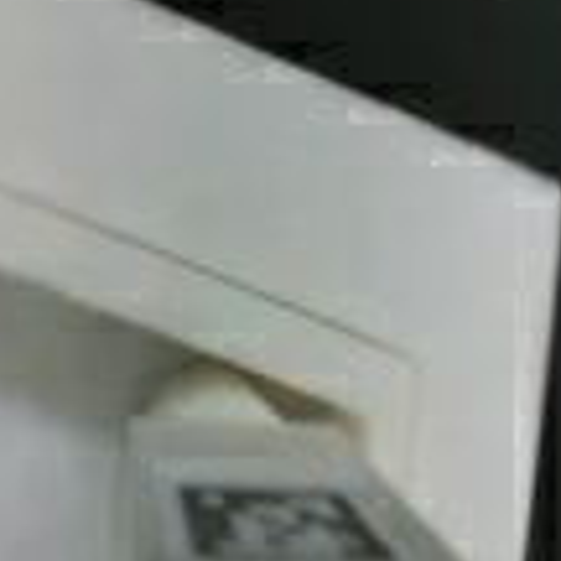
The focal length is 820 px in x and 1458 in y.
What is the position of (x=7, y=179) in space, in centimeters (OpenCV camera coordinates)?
(-4.0, -0.8, 11.9)

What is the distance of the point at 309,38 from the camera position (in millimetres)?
157

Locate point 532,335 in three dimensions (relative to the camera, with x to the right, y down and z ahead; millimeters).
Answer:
(41, 5, 135)

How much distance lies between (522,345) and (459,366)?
0.035 ft

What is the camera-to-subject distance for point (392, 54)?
0.16m

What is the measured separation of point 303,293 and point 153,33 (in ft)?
0.10

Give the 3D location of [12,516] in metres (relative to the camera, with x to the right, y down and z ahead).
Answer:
(-0.049, 0.024, 0.146)

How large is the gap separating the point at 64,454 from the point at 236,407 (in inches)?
1.45

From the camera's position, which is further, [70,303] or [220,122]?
[70,303]

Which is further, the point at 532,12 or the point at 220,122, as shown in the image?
the point at 532,12

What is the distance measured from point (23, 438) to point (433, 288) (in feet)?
0.24

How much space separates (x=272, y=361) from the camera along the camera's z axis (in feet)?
0.42

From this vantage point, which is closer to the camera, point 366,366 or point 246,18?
point 366,366

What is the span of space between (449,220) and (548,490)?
54 millimetres

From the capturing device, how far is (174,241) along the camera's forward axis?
4.89 inches

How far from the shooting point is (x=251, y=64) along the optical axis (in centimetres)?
12.5

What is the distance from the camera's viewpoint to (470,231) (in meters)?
0.13

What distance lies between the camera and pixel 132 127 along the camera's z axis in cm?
12.2

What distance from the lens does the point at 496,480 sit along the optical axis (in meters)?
0.14

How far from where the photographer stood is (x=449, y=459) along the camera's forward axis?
0.437 ft
